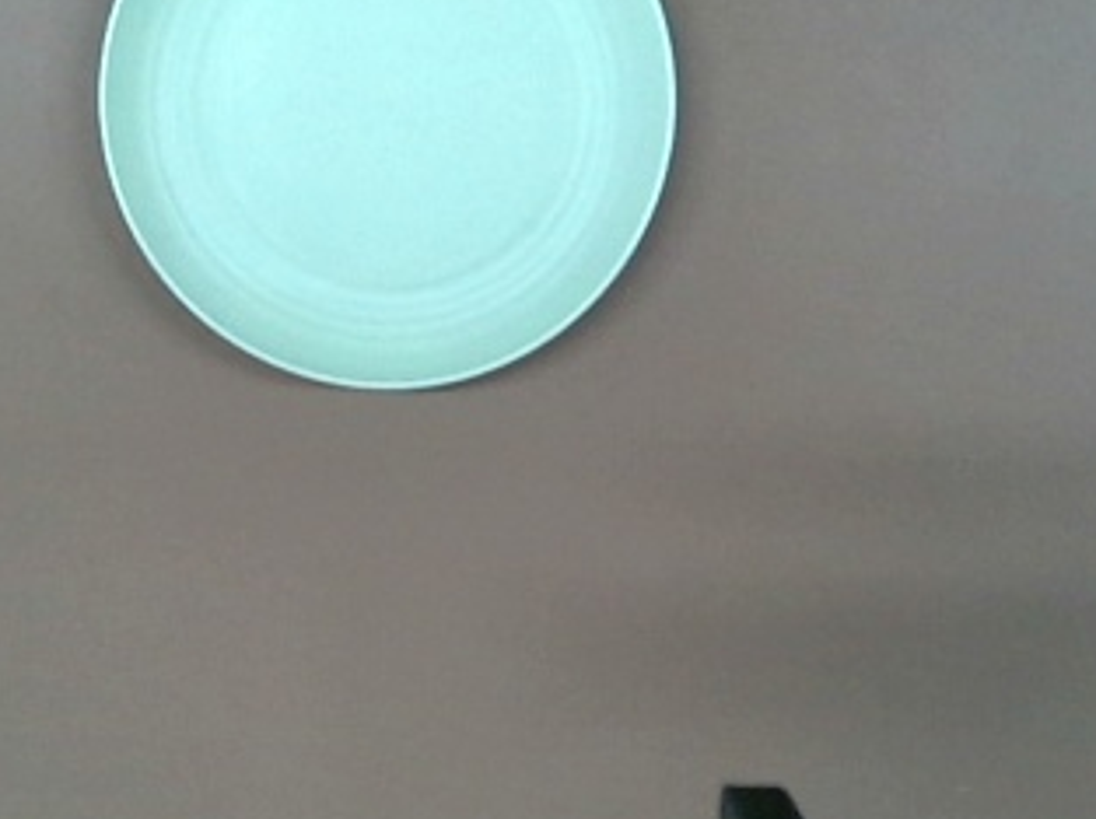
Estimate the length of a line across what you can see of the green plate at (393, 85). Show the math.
Actual size ≈ 22.7 cm
Edges: (99, 98), (674, 98)
Apparent size = 674 - 99 = 575 px
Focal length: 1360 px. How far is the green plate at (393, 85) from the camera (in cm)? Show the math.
Distance = focal length * actual size / apparent size = 1360 * 22.7 / 575 = 53.7 cm
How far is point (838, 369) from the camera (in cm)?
56.5
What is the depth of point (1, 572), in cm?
58.3
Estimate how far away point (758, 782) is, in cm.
58.7
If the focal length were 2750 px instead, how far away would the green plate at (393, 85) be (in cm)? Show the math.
Distance = focal length * actual size / apparent size = 2750 * 22.7 / 575 = 108.6 cm
